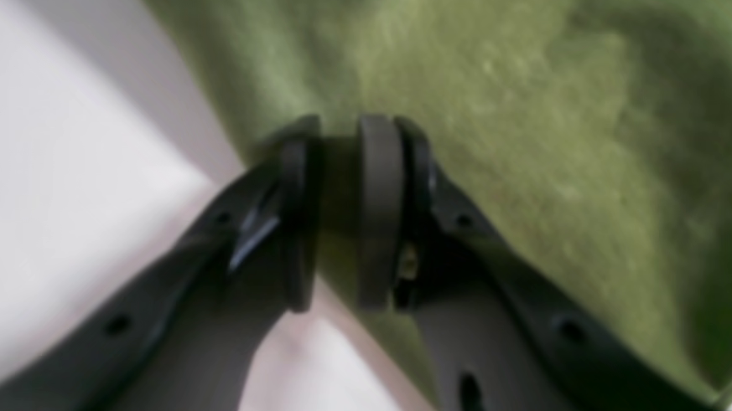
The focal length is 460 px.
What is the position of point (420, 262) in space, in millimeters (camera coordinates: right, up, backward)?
(11, -11, -93)

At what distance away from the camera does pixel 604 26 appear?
0.130m

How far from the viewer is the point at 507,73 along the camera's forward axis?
0.124 meters

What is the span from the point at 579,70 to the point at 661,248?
0.054m

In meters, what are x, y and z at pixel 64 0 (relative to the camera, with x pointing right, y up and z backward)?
(-0.077, 0.052, -0.109)

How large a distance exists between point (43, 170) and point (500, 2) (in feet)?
0.421

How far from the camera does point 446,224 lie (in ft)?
0.275

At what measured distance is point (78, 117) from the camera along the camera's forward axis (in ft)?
0.362

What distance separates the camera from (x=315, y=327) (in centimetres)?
11.9

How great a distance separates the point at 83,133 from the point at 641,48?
0.153m

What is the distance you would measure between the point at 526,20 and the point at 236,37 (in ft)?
0.261

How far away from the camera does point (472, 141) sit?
0.395 ft

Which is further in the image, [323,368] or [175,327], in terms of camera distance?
[323,368]

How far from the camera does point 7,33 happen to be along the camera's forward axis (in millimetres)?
108

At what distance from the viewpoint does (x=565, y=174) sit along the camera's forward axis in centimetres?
12.4

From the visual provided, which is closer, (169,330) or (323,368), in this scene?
(169,330)

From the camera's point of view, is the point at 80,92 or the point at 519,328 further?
the point at 80,92

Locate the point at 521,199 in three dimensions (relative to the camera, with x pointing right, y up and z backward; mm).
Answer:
(41, 2, -121)

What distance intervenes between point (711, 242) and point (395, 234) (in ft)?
0.319

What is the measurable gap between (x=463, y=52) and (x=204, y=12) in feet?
0.221

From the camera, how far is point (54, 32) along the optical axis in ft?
0.358
